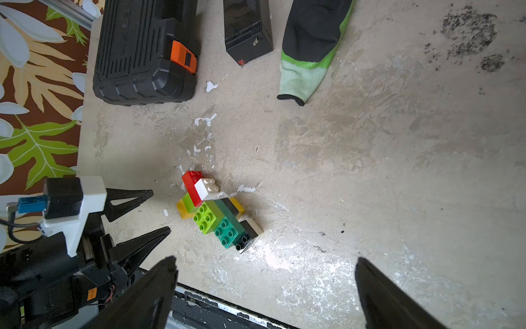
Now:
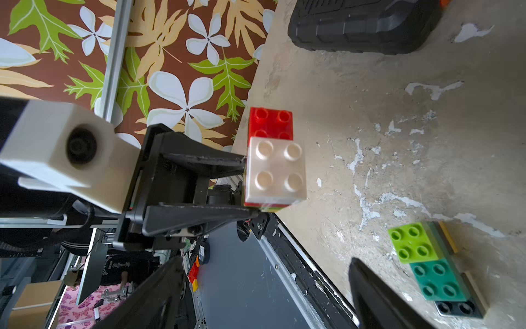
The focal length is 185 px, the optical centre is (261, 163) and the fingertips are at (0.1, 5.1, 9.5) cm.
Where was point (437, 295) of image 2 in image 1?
[228, 241]
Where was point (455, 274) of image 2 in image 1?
[233, 222]
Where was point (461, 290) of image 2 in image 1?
[237, 229]
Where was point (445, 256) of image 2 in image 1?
[226, 215]
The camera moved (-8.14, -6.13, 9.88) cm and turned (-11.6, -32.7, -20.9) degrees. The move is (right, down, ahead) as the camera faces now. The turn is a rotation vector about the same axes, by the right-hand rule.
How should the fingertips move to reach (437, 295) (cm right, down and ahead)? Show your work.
Match in image 1: (228, 241)
Lens distortion: small
Without the rotation = (228, 241) rotated by (11.6, 32.7, 20.9) degrees = (315, 204)
Shift in x = 315 − 437 = -122 px
Pixels from centre = 315 − 261 = 54 px
Depth = (focal length × move right − pixels from centre × move ahead) ÷ shift = (185 × (-8.14) − 54 × 9.88) ÷ (-122) = (-1505.9 − 533.52) ÷ (-122) = -2039.42 ÷ (-122) = 16.7 cm
Right of the camera ≈ 15.9 cm
Down from the camera ≈ 11.1 cm
Offset = (right, down, depth) − fingertips = (15.9, 11.1, 16.7) − (0.1, 5.1, 9.5) = (15.8, 6.0, 7.2) cm
Would the fingertips close on that exact spot? no
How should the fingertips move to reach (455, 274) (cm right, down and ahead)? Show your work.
Match in image 1: (233, 222)
Lens distortion: small
Without the rotation = (233, 222) rotated by (11.6, 32.7, 20.9) degrees = (327, 190)
Shift in x = 327 − 455 = -128 px
Pixels from centre = 327 − 261 = 66 px
Depth = (focal length × move right − pixels from centre × move ahead) ÷ shift = (185 × (-8.14) − 66 × 9.88) ÷ (-128) = (-1505.9 − 652.08) ÷ (-128) = -2157.98 ÷ (-128) = 16.9 cm
Right of the camera ≈ 17.8 cm
Down from the camera ≈ 9.4 cm
Offset = (right, down, depth) − fingertips = (17.8, 9.4, 16.9) − (0.1, 5.1, 9.5) = (17.7, 4.3, 7.4) cm
Would the fingertips close on that exact spot? no
